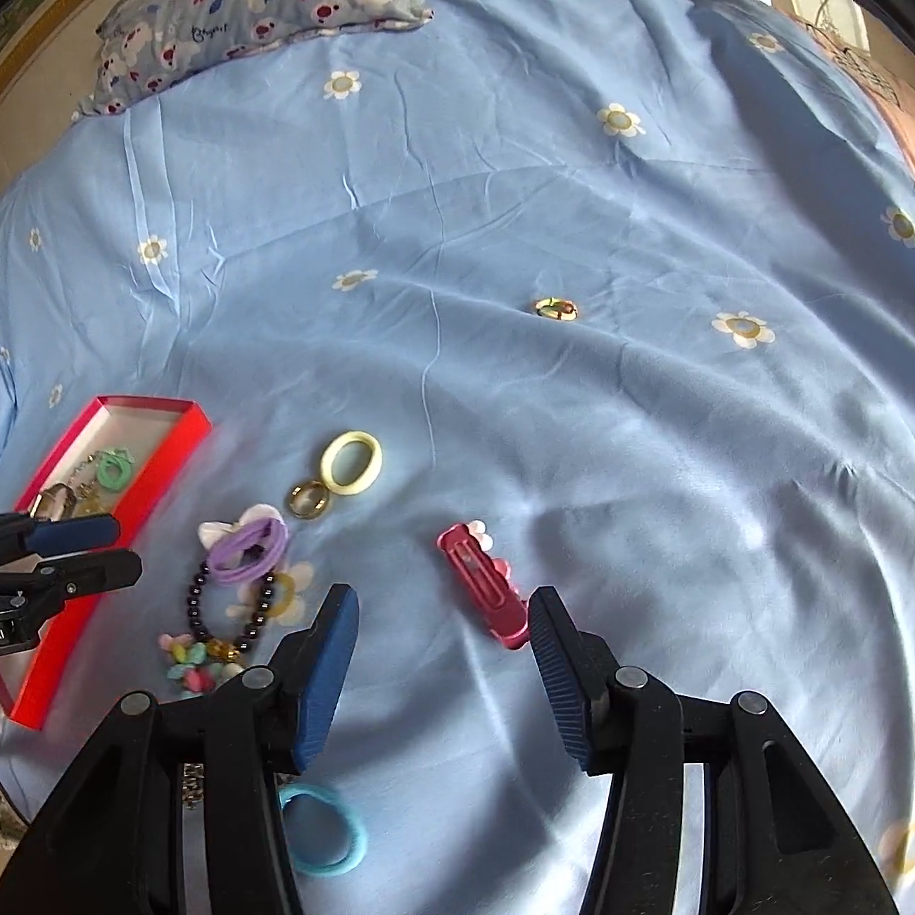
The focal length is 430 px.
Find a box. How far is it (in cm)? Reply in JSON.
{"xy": [162, 449], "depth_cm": 26.9}
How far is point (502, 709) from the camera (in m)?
0.134
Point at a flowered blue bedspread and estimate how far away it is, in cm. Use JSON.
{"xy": [745, 465], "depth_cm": 16.4}
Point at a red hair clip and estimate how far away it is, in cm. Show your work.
Position in the image: (463, 545)
Edges: (470, 596), (509, 572)
Span in the image = √((509 − 470)² + (596 − 572)²) = 46 px
Actual span ≈ 1.8 cm
Distance from the camera = focal length × actual span / span in the image = 430 × 1.8 / 46 = 16.8 cm
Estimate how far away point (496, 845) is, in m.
0.100
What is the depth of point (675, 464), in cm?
17.6
